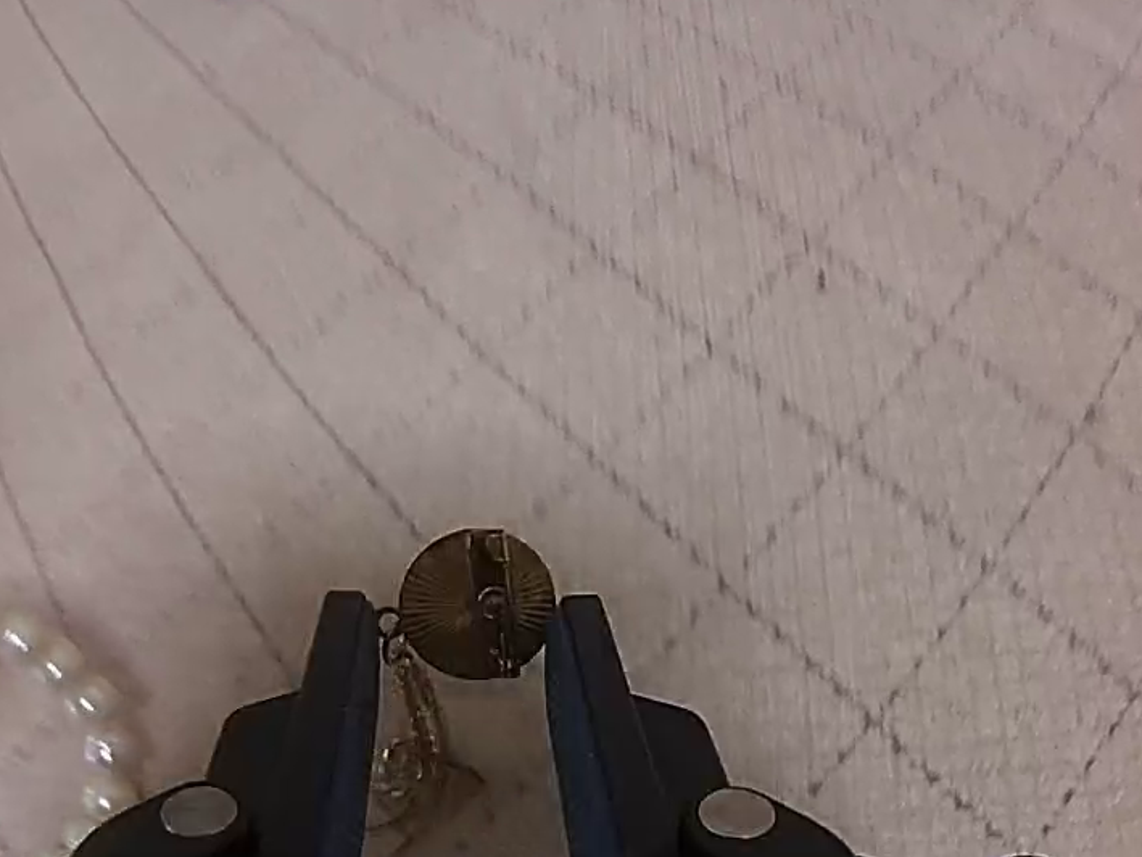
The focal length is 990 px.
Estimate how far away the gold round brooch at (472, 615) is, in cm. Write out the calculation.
True span ≈ 2.0 cm
Endpoints: (457, 677), (495, 527)
Apparent span = √((495 - 457)² + (677 - 527)²) = 155 px
Depth = focal length · true span / apparent span = 990 · 2.0 / 155 = 12.8 cm
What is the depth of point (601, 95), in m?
0.242
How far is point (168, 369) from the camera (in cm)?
22.1
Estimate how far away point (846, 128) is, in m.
0.215
